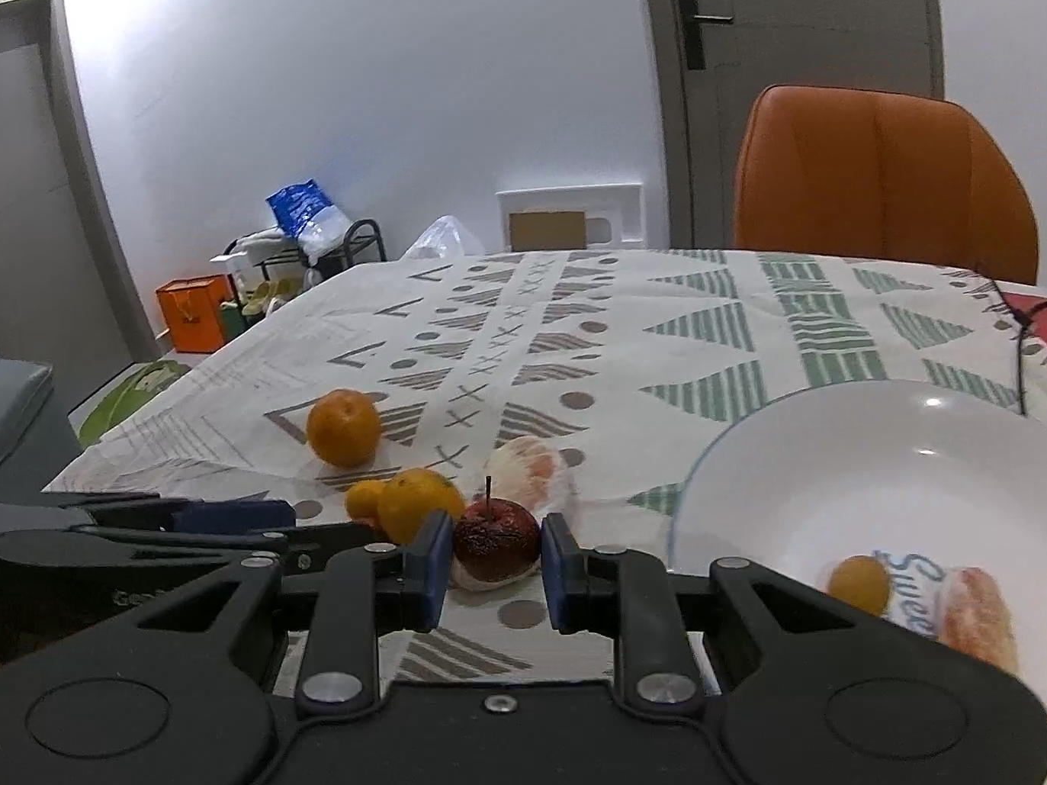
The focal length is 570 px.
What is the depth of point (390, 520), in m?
0.227
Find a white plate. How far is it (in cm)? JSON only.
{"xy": [923, 474], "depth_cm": 20.3}
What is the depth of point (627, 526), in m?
0.232
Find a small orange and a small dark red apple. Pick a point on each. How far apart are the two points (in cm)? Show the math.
Small orange: at (342, 423), depth: about 29.1 cm
Small dark red apple: at (495, 532), depth: about 12.4 cm
Gap in the image plane: about 8.3 cm
Depth gap = 29.1 - 12.4 = 16.7 cm
Total distance = sqrt(gap in the image plane^2 + depth gap^2) = sqrt(8.3^2 + 16.7^2) = 18.6 cm
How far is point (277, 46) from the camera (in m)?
1.674
